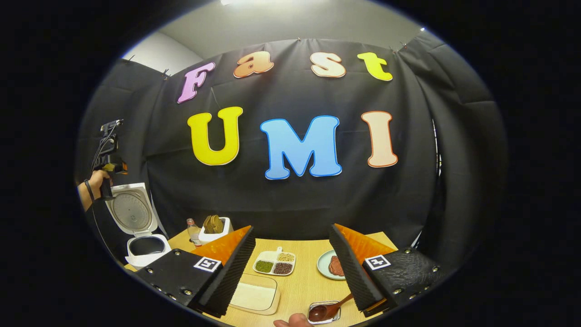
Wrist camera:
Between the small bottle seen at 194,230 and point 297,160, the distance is 22 inches.
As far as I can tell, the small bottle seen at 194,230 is 17 inches from the camera.
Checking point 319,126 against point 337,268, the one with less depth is point 337,268.
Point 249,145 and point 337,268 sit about 27 inches from each other.
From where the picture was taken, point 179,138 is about 25 inches away.
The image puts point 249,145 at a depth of 25 inches.
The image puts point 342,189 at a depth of 24 inches.
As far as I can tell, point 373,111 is 23 inches from the camera.
